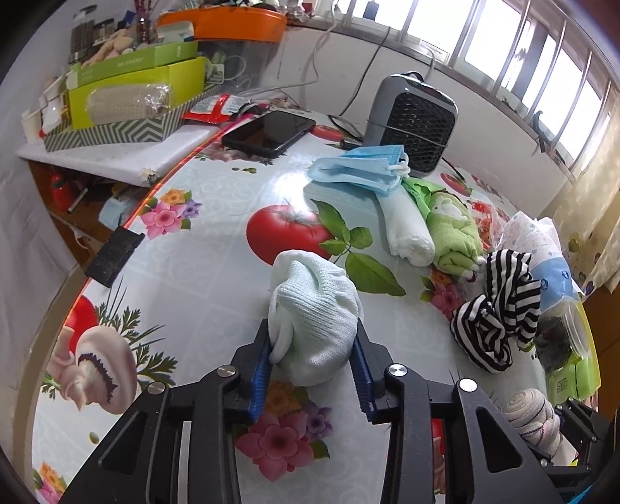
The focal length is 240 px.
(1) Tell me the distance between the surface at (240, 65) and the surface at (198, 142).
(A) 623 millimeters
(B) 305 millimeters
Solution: B
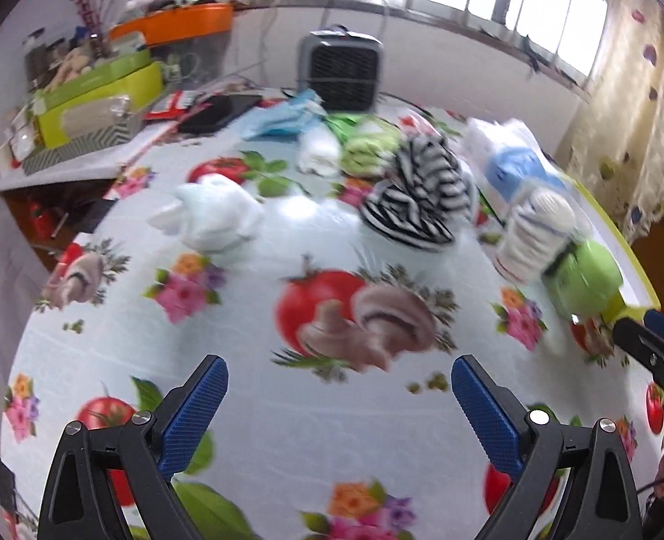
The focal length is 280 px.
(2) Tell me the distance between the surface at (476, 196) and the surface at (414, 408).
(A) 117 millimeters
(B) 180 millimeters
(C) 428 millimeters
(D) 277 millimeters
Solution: B
